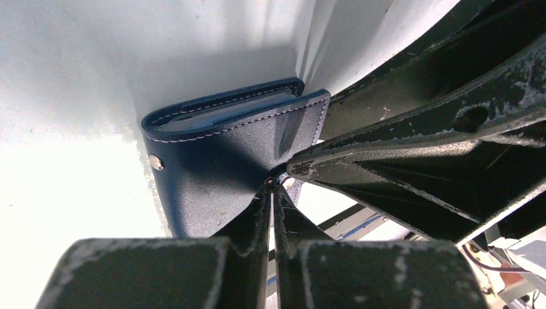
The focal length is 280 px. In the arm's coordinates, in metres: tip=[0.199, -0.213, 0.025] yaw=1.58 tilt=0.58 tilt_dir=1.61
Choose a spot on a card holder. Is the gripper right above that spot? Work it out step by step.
Card holder: pixel (222, 138)
Going straight down, the gripper lands at: (255, 168)
Gap right in the image ≈ -0.021 m
Gap up in the image ≈ 0.051 m
Image right, in the arm's axes = (cos(yaw), sin(yaw)) = (cos(1.58), sin(1.58)) = (-0.009, 1.000)
Image up, in the arm's axes = (-sin(yaw), cos(yaw)) = (-1.000, -0.009)
Move = gap right × image right + gap up × image up = -0.021 × (-0.009, 1.000) + 0.051 × (-1.000, -0.009) = (-0.051, -0.021) m
Target = tip + move = (0.199, -0.213) + (-0.051, -0.021) = (0.148, -0.234) m
Length of the move = √((-0.051)² + (-0.021)²) = 0.055 m
Lined up (within 0.02 m)? 0.055 ≥ 0.02, so no
